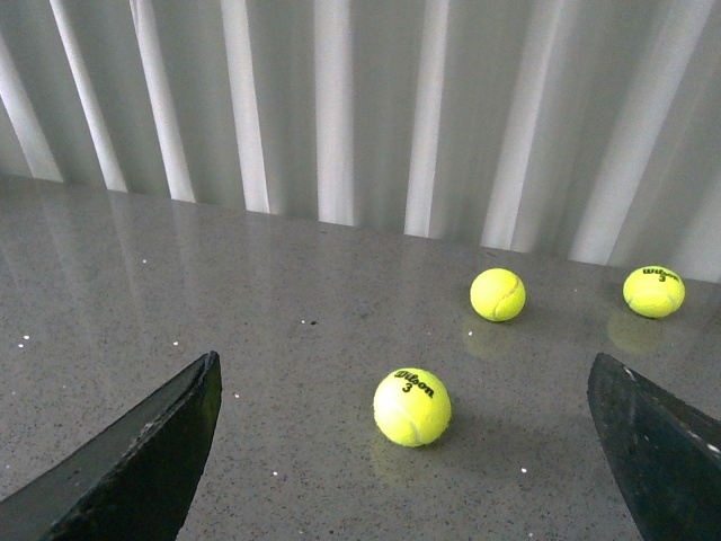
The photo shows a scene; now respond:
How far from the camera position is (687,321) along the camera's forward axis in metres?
0.59

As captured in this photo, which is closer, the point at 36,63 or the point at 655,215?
the point at 655,215

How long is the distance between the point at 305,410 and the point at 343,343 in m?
0.11

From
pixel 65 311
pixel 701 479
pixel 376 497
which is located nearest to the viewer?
pixel 701 479

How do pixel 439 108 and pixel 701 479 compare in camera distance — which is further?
pixel 439 108

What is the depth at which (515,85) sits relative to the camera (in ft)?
1.99

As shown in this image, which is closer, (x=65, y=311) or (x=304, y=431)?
(x=304, y=431)

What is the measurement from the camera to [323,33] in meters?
0.63

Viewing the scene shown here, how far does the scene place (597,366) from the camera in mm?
97

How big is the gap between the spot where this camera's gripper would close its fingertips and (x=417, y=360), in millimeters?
410

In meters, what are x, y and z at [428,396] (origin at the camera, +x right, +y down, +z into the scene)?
(0.057, 0.099, 0.372)

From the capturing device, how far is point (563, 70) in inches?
23.00

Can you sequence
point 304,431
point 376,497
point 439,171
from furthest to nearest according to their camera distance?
point 439,171, point 304,431, point 376,497

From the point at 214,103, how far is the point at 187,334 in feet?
1.34

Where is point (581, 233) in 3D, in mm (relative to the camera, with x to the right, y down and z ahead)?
(344, -67, 694)

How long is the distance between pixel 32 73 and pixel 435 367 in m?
0.87

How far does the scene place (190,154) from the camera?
79.8cm

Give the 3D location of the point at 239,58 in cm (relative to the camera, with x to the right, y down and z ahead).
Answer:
(-18.3, -33.2, 67.7)

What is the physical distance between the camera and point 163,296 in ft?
1.92

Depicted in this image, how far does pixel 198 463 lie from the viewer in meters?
0.09

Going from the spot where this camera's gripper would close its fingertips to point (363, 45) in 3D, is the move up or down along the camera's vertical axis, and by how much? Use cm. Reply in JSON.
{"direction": "up", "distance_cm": 34.5}

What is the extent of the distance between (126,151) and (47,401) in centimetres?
55.9

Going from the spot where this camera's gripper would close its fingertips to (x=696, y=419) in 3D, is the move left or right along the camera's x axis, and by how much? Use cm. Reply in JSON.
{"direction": "right", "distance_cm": 4.9}

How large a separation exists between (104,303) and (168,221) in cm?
25.3

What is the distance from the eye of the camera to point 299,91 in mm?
685

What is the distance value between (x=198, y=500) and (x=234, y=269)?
0.36 metres

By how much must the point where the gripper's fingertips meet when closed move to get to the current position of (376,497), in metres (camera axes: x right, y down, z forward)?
(0.005, 0.156, 0.258)
